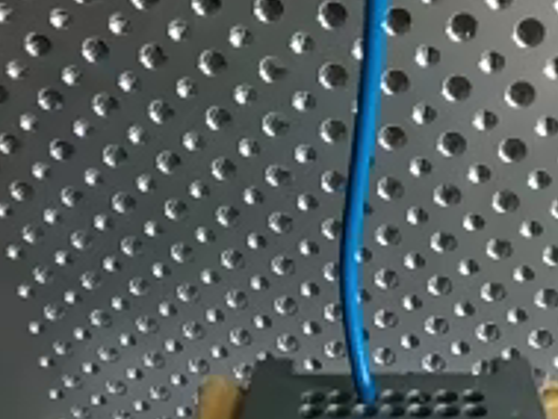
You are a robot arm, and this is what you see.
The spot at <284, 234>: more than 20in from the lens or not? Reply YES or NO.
NO
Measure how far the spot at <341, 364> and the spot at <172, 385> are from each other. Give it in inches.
3.1in
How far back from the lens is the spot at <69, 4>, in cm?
30.2cm
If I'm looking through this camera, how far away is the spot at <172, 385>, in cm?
39.3cm
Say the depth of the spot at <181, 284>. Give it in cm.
35.8cm
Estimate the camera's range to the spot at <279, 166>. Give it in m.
0.316m
